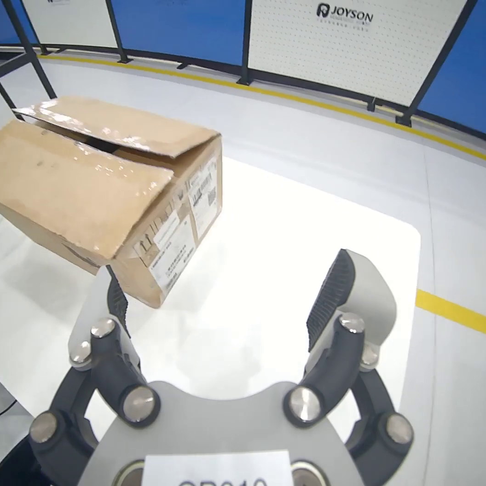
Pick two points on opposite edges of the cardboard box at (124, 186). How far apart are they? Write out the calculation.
True size ~ 35.9 cm
Opposite edges: (9, 122), (206, 232)
Apparent size = sqrt((206 - 9)**2 + (232 - 122)**2) = 226 px
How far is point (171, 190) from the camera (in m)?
0.265
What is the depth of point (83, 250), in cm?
23.4
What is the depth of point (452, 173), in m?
1.447
